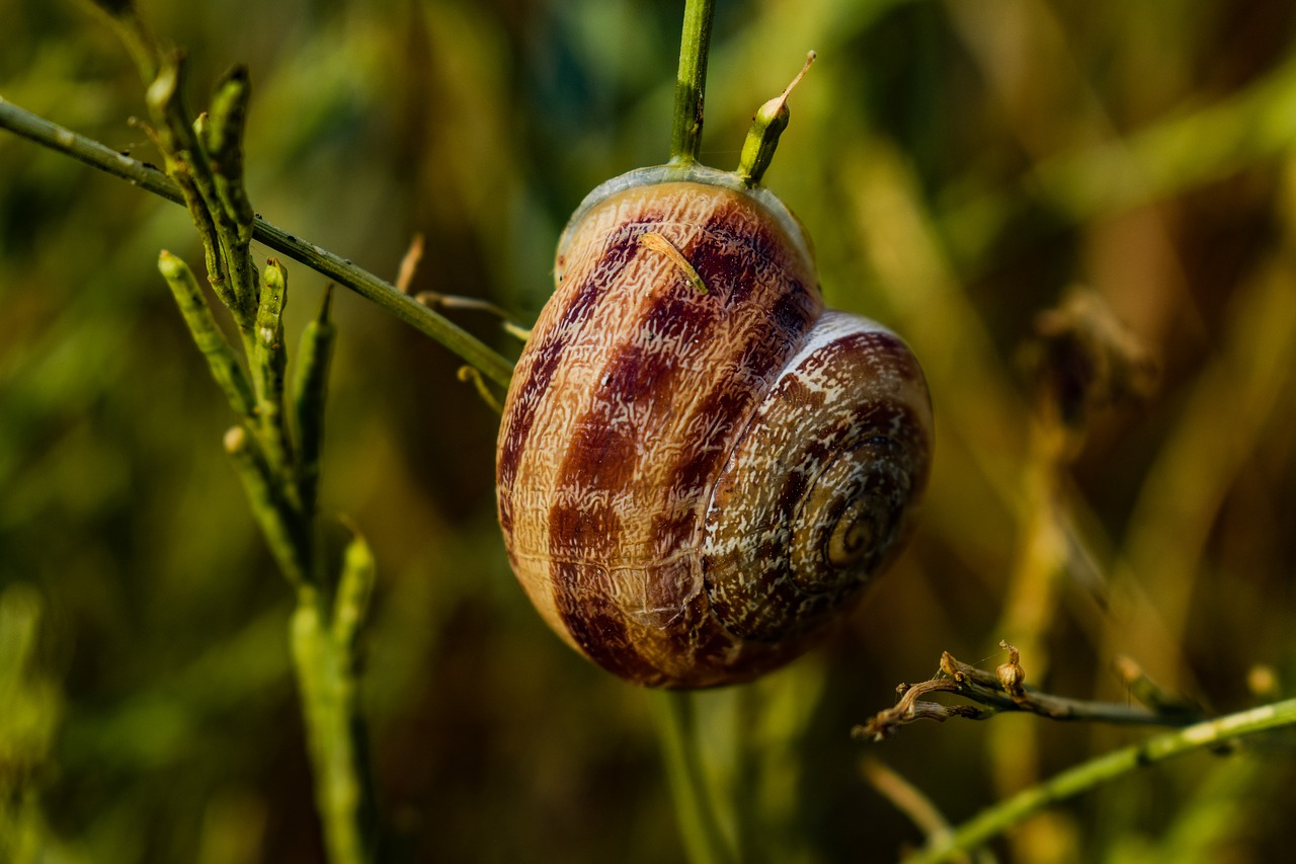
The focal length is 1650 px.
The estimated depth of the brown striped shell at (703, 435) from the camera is 3.8 inches.
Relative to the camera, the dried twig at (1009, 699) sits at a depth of 4.0 inches.
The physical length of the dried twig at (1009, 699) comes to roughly 0.8 inches.
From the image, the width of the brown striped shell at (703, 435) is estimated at 1.0 inches.
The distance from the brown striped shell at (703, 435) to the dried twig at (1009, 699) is 1.0 inches.
